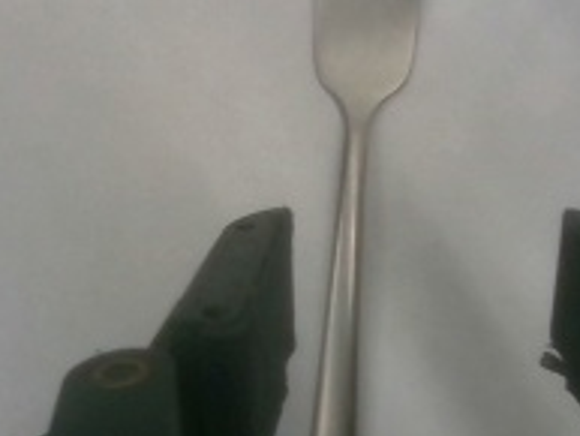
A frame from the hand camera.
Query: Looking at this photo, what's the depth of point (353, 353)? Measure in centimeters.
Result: About 14.7cm.
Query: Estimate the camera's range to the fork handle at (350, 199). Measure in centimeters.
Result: About 15.0cm.
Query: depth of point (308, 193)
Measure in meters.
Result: About 0.152m.
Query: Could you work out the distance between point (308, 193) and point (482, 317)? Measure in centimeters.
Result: About 4.9cm.
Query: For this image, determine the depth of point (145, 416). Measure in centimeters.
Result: About 6.3cm.
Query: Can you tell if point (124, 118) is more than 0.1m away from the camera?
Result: Yes.
